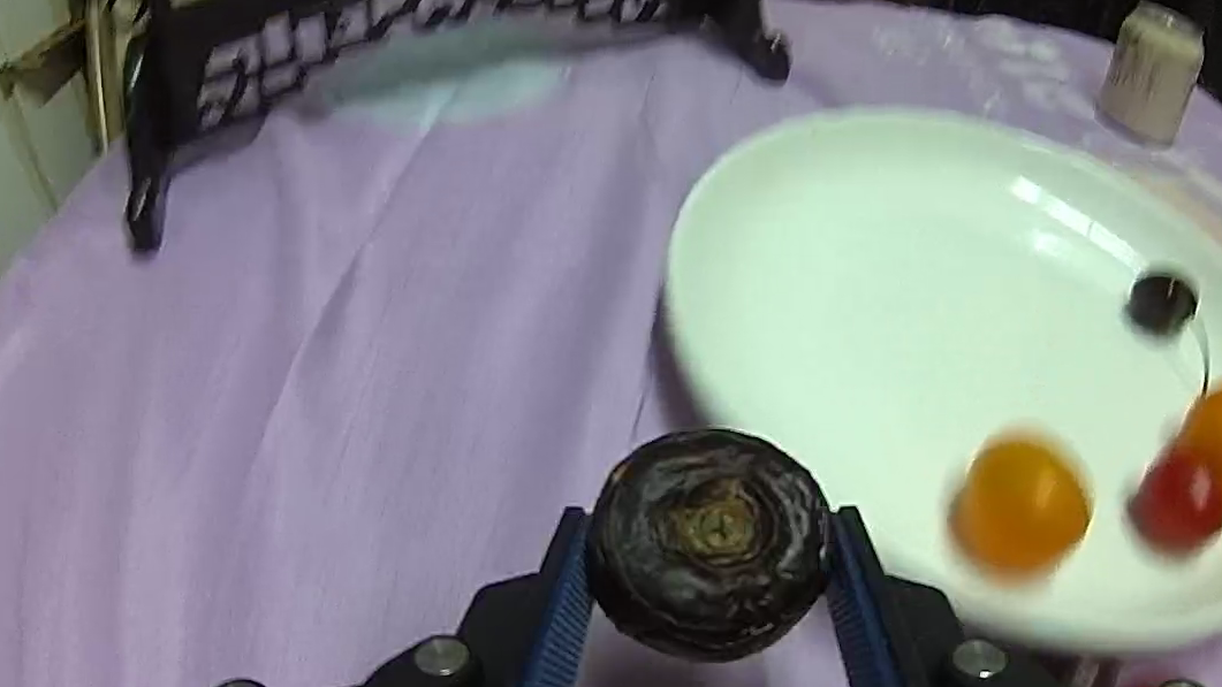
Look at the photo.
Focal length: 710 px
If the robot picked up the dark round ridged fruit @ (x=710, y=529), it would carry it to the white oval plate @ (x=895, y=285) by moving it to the right in the frame.
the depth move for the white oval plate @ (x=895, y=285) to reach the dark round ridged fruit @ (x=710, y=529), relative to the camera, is closer
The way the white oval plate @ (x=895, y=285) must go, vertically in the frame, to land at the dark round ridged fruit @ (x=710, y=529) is down.
